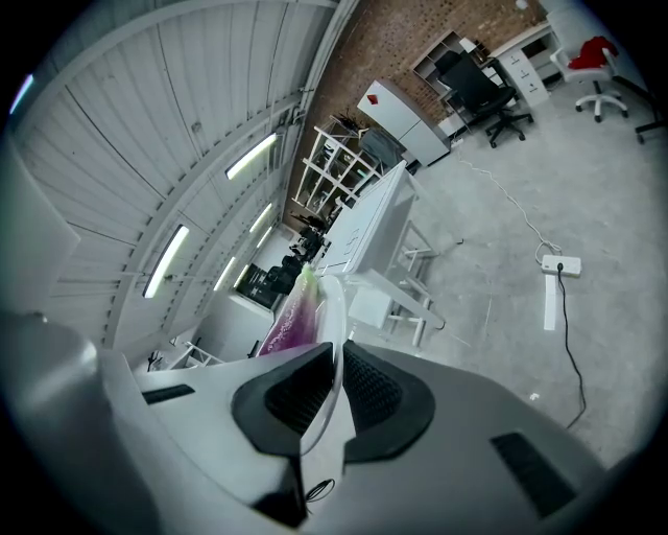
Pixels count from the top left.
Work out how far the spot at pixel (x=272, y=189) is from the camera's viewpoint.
Depth: 204.1 in.
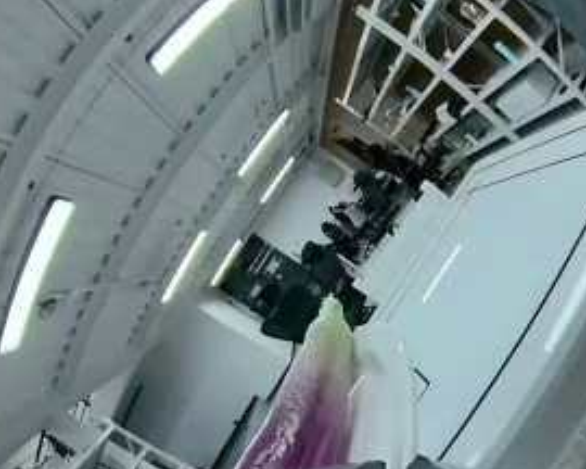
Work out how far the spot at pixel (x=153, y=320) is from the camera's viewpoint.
Depth: 222.3 in.
